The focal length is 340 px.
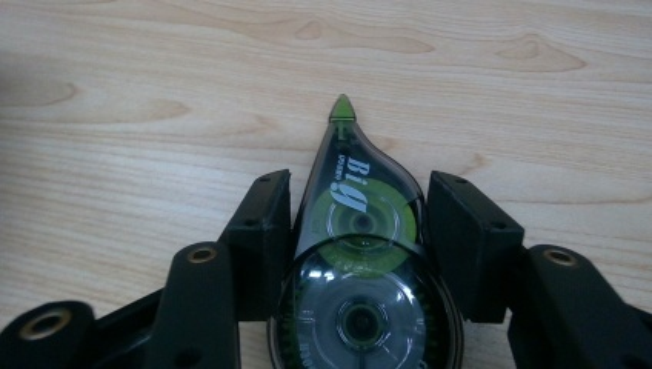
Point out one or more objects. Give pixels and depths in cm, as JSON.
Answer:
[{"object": "counter", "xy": [154, 93], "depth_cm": 14.0}, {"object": "correction tape roller", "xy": [359, 260], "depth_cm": 7.8}]

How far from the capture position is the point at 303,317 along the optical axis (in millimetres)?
75

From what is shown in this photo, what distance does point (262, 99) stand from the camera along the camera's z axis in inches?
5.43

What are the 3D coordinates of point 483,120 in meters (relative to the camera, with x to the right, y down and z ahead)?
(0.063, -0.025, 0.132)

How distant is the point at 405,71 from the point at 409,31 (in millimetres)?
28

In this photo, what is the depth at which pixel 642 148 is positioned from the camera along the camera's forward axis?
125 millimetres

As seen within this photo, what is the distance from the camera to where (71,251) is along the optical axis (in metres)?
0.107

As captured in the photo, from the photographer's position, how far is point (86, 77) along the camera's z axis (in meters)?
0.145

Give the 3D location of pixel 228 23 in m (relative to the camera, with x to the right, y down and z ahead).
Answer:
(-0.047, -0.078, 0.162)

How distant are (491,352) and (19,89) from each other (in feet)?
0.665

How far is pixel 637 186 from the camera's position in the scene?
0.386 feet

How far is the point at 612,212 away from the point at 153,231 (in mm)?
155

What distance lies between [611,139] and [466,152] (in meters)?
0.057

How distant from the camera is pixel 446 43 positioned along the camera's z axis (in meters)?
0.154

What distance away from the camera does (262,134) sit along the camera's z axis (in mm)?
129

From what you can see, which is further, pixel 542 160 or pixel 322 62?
pixel 322 62

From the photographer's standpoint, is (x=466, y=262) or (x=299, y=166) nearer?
(x=466, y=262)

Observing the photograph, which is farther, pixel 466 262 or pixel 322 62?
pixel 322 62
